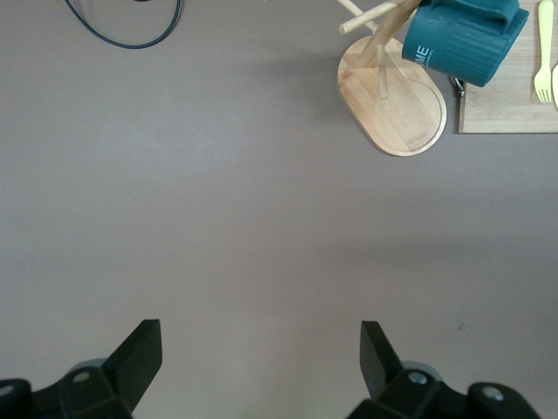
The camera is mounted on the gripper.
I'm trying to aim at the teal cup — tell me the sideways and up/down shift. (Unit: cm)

right by 19.1 centimeters; up by 22.1 centimeters

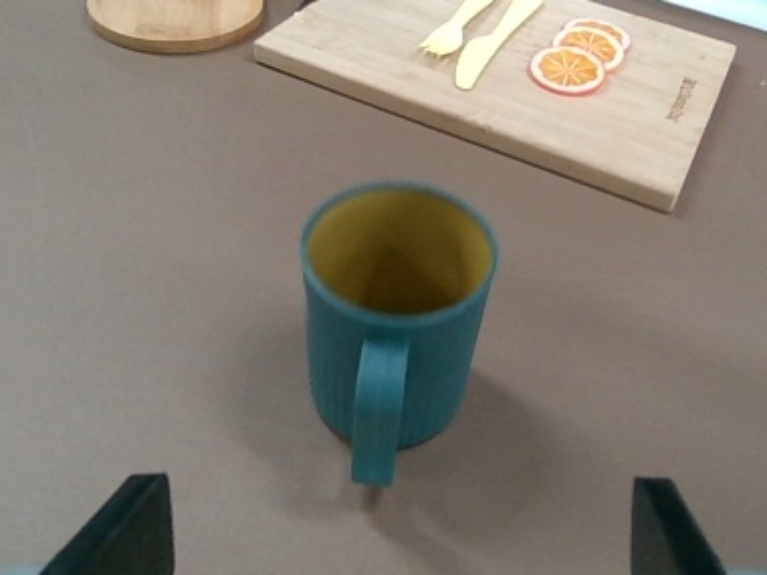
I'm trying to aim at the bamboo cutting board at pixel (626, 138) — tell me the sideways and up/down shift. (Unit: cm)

right by 13.3 centimeters; up by 9.0 centimeters

